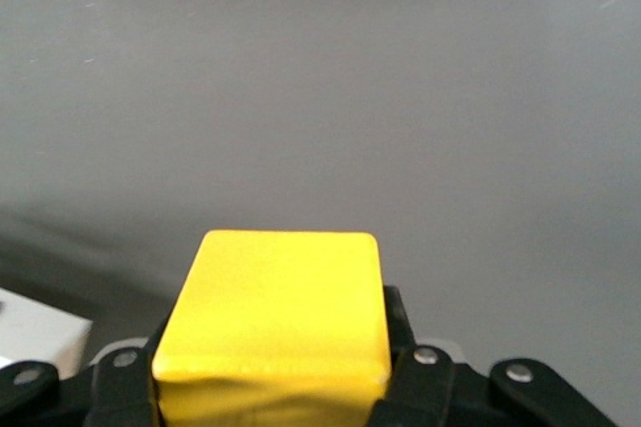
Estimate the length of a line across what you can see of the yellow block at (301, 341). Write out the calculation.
Real size ≈ 5.4 cm
Endpoints: (161, 341), (387, 341)
Size in pixels = 387 − 161 = 226 px
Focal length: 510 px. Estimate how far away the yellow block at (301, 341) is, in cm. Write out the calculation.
Distance from the camera = focal length × real size ÷ size in pixels = 510 × 5.4 ÷ 226 = 12.2 cm
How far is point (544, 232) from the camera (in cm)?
51.4
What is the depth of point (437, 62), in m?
0.499
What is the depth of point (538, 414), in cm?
9.4
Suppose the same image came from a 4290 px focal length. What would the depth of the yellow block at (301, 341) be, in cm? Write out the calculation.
Distance from the camera = focal length × real size ÷ size in pixels = 4290 × 5.4 ÷ 226 = 102.5 cm
